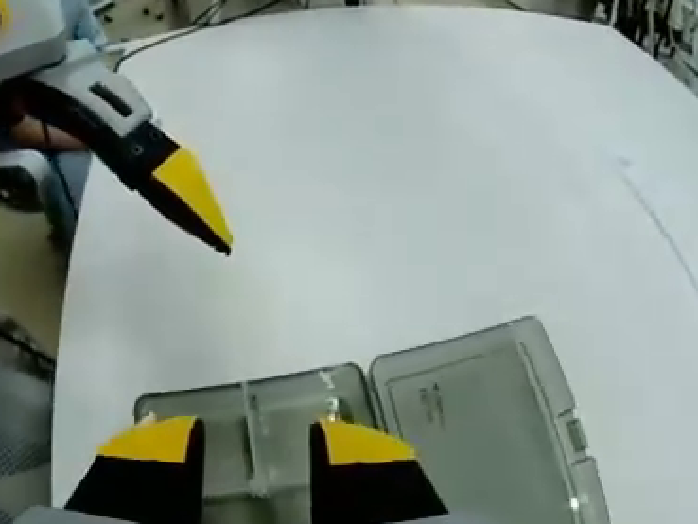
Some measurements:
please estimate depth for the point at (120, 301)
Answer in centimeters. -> The point at (120, 301) sits 25.1 centimeters from the camera.
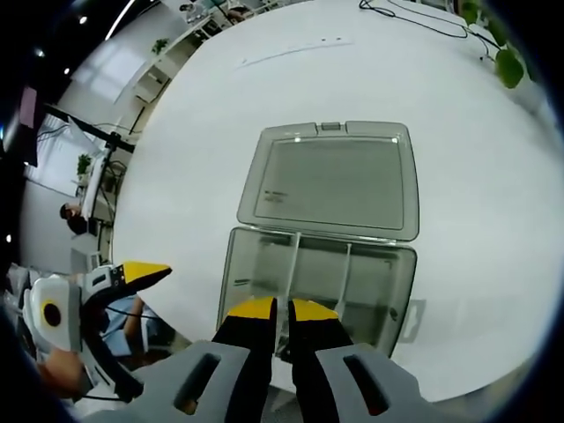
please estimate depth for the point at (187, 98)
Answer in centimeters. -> The point at (187, 98) sits 40.6 centimeters from the camera.
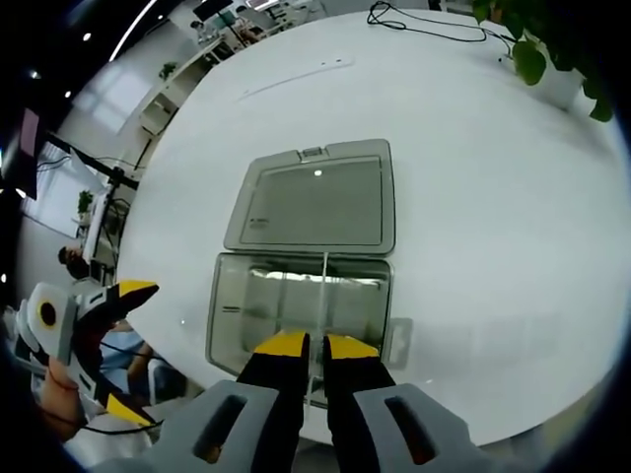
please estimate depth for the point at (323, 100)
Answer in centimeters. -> The point at (323, 100) sits 27.3 centimeters from the camera.
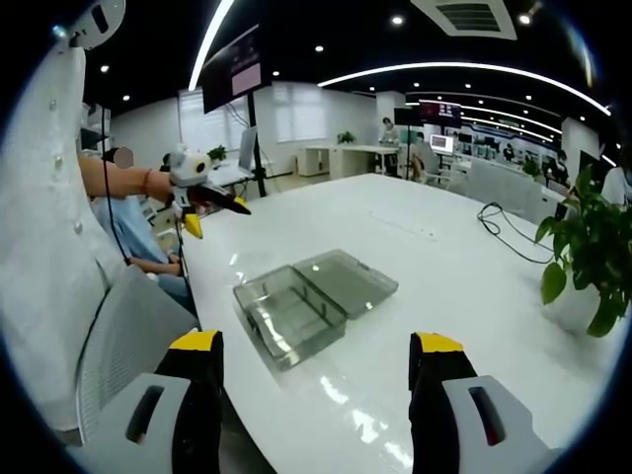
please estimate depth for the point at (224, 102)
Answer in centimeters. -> The point at (224, 102) sits 84.0 centimeters from the camera.
